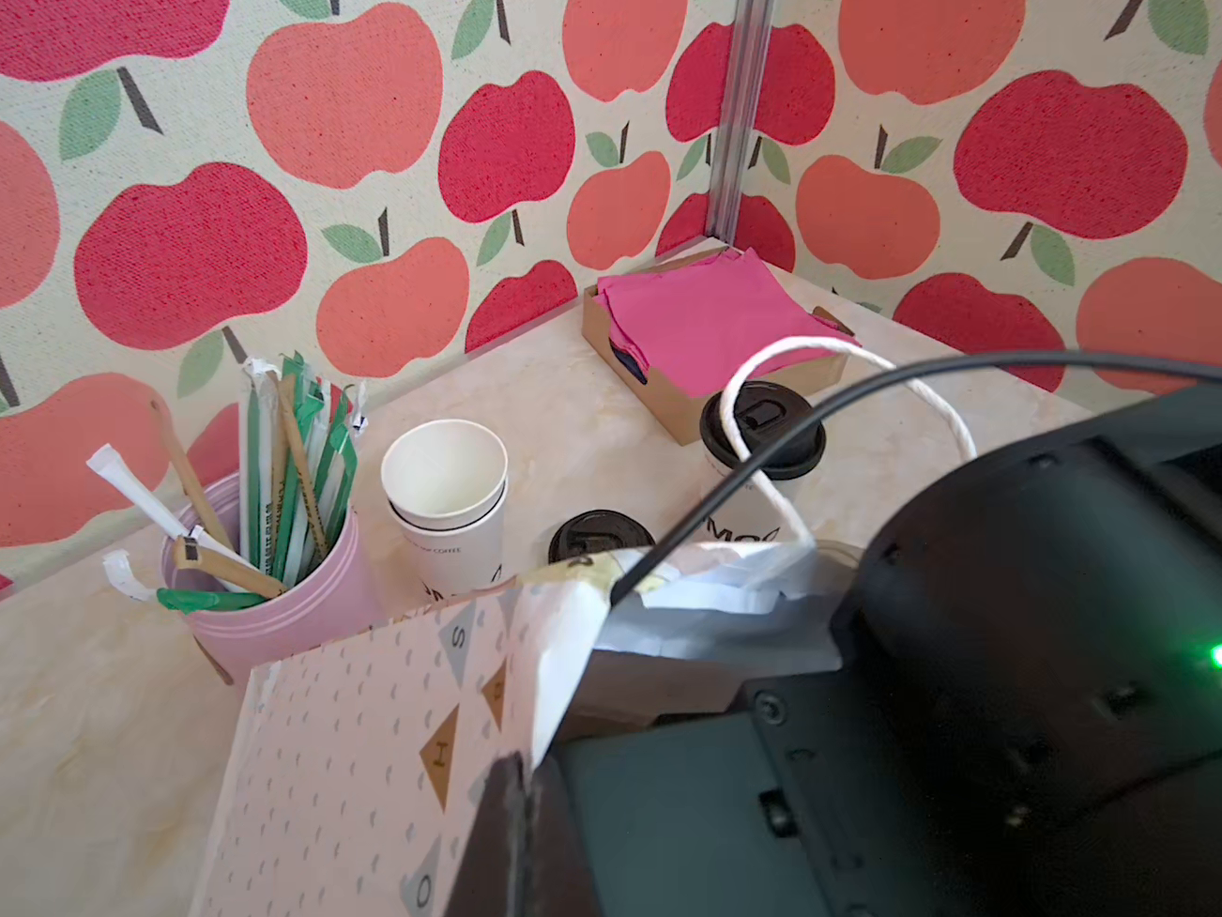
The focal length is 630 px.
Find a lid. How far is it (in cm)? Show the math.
Location: (602, 530)
Opposite edges: (551, 540), (640, 524)
Size in pixels = sqrt((640 - 551)^2 + (540 - 524)^2) = 90 px
Real size: about 7.4 cm
Depth = focal length * real size / size in pixels = 630 * 7.4 / 90 = 51.8 cm
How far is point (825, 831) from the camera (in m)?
0.116
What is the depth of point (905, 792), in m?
0.122
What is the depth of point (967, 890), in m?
0.111
